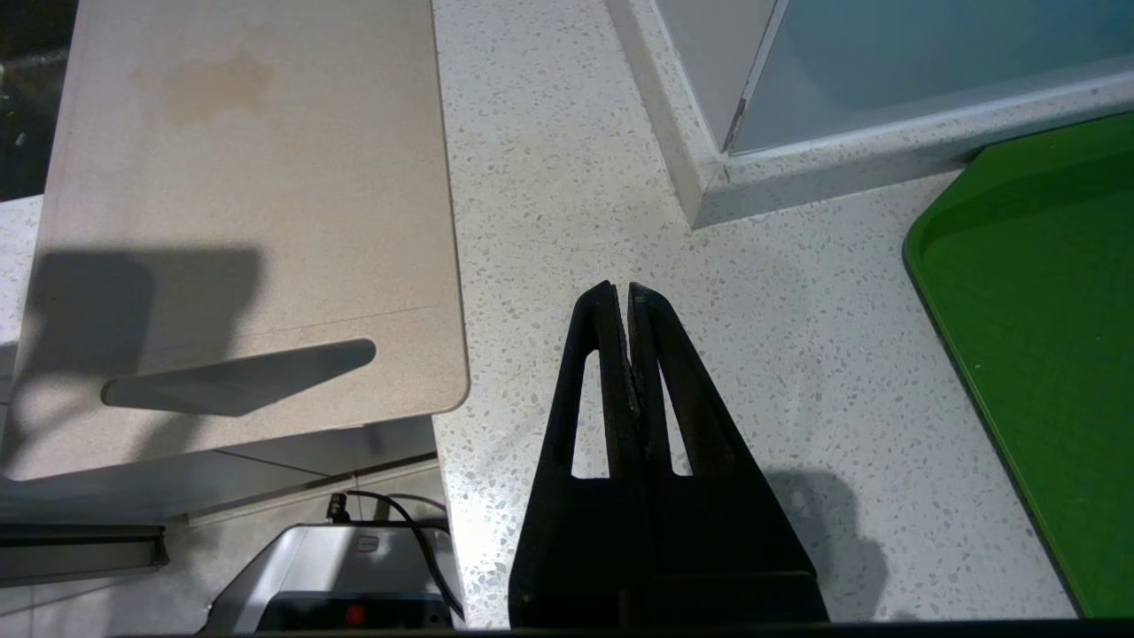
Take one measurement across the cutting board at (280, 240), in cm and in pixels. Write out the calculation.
Physical size ≈ 27.4 cm
Edges: (37, 240), (454, 240)
Size in pixels = 454 − 37 = 417 px
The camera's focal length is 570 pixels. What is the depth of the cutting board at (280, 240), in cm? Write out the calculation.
Distance from the camera = focal length × physical size ÷ size in pixels = 570 × 27.4 ÷ 417 = 37.5 cm
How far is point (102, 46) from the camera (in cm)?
42.3
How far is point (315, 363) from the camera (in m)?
0.350
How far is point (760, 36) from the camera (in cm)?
25.5
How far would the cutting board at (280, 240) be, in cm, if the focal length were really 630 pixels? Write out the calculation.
Distance from the camera = focal length × physical size ÷ size in pixels = 630 × 27.4 ÷ 417 = 41.4 cm
